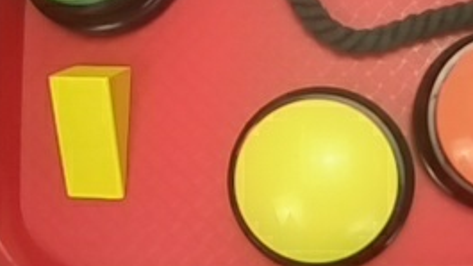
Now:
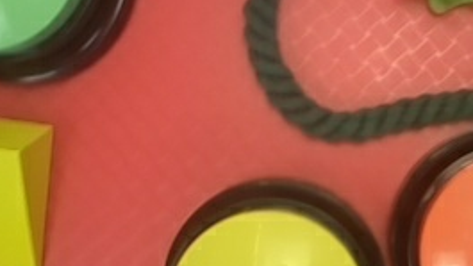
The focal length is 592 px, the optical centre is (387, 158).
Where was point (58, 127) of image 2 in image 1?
[134, 68]
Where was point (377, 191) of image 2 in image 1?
[398, 92]
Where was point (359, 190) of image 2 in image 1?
[383, 92]
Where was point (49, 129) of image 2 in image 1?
[127, 69]
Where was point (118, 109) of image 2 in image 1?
[183, 49]
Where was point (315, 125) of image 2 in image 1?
[341, 41]
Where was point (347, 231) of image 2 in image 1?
[375, 116]
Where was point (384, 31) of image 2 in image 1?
out of view
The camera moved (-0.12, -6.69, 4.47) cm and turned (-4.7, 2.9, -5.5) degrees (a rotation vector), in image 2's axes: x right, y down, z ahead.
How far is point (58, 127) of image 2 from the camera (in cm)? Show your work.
Match in image 1: (134, 68)
Lens distortion: too large to triangulate
Depth ≈ 22.7 cm
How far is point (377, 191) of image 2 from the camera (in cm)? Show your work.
Match in image 1: (398, 92)
Lens distortion: small
With the camera's turn undone = (398, 92) rotated by (4.7, -2.9, 5.5) degrees = (377, 42)
Parallax in y = 42 - 191 = -149 px
Pixels from centre = 42 - 158 = -116 px
Depth = (focal length · move down - pixels from centre · move ahead) / parallax = (592 · (-6.69) - (-116) · 4.47) / (-149) = (-3960.48 - (-518.52)) / (-149) = -3441.96 / (-149) = 23.1 cm
